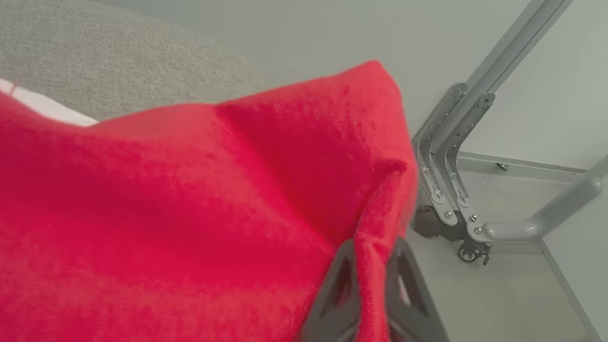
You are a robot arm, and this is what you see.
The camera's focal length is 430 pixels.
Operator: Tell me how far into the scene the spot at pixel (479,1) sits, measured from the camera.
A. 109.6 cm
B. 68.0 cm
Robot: B
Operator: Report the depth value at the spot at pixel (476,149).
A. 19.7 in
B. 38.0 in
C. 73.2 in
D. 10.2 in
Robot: B
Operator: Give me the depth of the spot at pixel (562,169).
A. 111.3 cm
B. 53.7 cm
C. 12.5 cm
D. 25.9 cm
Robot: A
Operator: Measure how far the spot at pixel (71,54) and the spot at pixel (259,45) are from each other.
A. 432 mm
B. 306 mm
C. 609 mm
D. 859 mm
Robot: A
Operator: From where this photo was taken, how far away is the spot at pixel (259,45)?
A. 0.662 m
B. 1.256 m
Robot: A
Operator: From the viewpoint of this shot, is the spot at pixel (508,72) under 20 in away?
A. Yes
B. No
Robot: B
